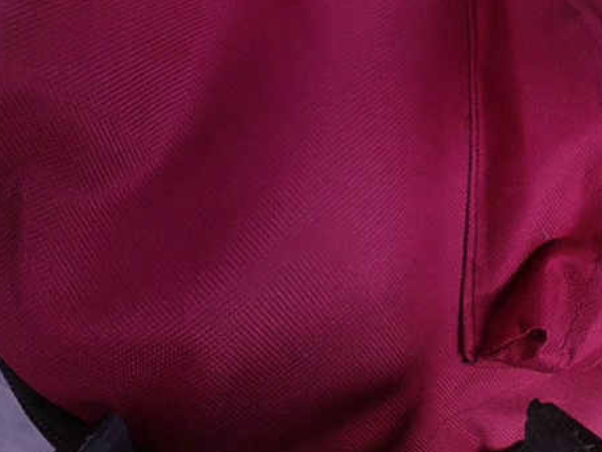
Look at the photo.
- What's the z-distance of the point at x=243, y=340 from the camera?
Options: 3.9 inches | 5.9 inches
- 3.9 inches
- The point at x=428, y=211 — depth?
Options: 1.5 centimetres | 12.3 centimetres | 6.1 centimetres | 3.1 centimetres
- 12.3 centimetres
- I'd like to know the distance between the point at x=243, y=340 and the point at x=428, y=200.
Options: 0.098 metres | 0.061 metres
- 0.061 metres
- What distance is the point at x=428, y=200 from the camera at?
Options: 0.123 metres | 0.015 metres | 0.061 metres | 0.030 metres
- 0.123 metres
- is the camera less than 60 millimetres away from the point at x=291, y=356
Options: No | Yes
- No
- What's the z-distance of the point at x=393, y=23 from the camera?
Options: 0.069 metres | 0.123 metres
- 0.123 metres
